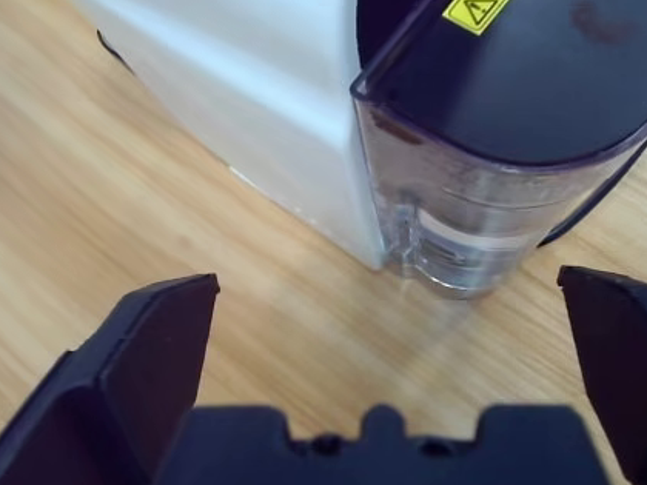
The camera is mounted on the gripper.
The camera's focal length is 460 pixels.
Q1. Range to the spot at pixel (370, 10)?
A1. Looks like 12.9 centimetres.

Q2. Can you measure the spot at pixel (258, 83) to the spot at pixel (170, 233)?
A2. My estimate is 18.0 centimetres.

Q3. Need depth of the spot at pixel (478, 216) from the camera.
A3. 14.1 centimetres.

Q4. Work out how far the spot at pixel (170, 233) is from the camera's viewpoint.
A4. It's 31.4 centimetres away.

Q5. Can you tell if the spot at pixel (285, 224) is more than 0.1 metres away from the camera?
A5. yes

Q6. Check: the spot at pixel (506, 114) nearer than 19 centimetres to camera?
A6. yes

